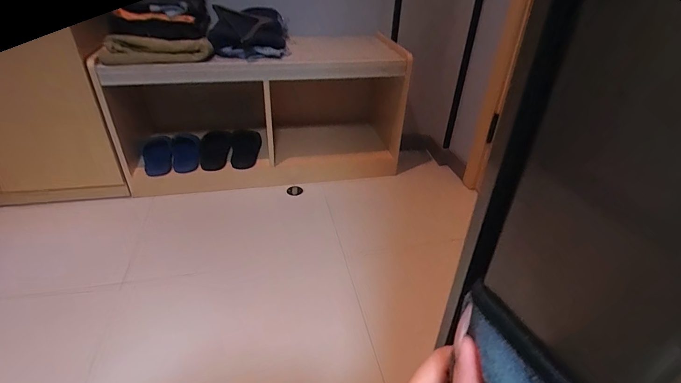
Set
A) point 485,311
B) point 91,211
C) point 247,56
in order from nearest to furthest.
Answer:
point 485,311 → point 247,56 → point 91,211

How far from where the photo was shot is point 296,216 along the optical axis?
4.450 ft

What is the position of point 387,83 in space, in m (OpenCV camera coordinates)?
(0.164, -0.379, 1.270)

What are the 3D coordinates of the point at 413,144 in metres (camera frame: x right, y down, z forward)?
(0.343, -0.224, 1.713)

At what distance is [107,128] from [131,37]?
276 millimetres

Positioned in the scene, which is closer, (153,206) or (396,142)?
(153,206)

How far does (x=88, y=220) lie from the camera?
50.13 inches

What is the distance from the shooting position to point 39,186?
1.182 meters

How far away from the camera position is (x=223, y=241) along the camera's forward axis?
1382 millimetres

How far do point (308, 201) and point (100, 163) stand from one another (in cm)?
68.5

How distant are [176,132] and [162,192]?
0.966 feet

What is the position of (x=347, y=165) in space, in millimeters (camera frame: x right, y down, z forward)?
(28, -99, 1392)

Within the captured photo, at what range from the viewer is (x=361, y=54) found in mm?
1149

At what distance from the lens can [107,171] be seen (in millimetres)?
1189

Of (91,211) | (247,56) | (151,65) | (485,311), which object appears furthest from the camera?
(91,211)

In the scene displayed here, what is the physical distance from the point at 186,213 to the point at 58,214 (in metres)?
0.436

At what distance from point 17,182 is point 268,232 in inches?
31.68

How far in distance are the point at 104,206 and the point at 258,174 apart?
0.539 m

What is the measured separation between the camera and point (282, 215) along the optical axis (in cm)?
135.6

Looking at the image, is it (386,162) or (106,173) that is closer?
(106,173)

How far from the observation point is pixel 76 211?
49.96 inches

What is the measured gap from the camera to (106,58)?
1031 millimetres

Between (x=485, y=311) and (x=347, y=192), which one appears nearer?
(x=485, y=311)
